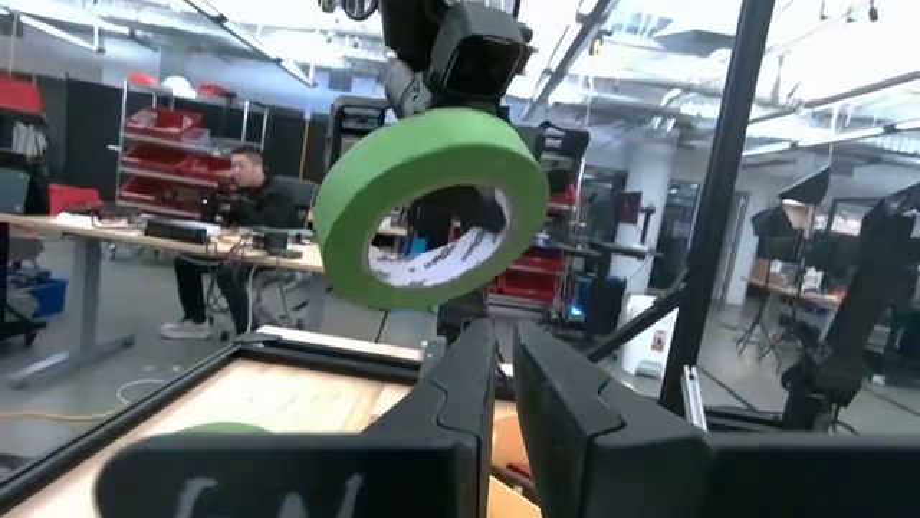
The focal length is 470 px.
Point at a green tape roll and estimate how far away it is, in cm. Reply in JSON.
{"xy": [452, 146], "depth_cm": 18.7}
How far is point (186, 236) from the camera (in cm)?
208.9
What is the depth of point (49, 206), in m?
2.141
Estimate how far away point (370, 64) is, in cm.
493.9
